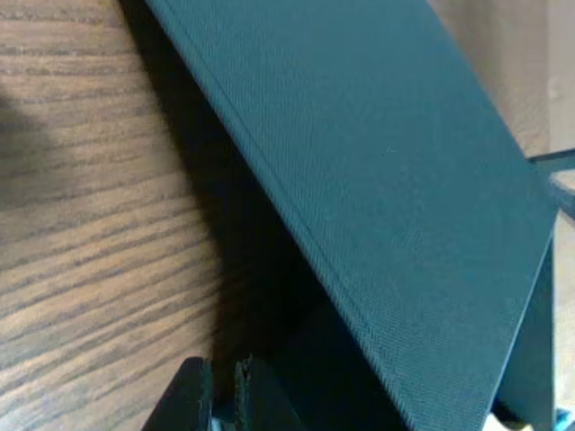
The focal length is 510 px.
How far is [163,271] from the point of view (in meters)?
0.158

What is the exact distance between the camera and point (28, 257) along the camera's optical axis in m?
0.118

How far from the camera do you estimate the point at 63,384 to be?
0.128 m

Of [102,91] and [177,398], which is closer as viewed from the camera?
[177,398]

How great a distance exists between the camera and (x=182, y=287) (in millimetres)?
165

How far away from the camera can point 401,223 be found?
0.163 meters

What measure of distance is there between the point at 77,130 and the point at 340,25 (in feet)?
0.363

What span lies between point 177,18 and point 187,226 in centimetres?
6.6

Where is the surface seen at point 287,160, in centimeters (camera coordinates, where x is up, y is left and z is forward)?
(1.5, 0.0, 13.6)

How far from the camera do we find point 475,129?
0.248 m

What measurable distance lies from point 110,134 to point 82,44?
0.025 m

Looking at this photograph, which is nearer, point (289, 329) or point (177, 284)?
point (177, 284)

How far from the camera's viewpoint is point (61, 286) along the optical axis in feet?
0.415

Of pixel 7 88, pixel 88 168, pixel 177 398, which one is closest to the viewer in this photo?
pixel 177 398

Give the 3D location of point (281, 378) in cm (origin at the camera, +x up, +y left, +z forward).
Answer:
(-6.1, 0.3, 19.2)

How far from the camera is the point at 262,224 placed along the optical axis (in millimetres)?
203

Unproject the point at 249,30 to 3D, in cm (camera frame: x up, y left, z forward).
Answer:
(5.5, 1.1, 14.9)

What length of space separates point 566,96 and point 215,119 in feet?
2.804

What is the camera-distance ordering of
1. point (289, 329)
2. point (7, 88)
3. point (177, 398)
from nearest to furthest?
point (177, 398)
point (7, 88)
point (289, 329)

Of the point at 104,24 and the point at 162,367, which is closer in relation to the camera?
the point at 104,24

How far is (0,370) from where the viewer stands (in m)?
0.113

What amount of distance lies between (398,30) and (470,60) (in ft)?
0.887

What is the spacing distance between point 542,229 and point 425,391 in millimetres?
148
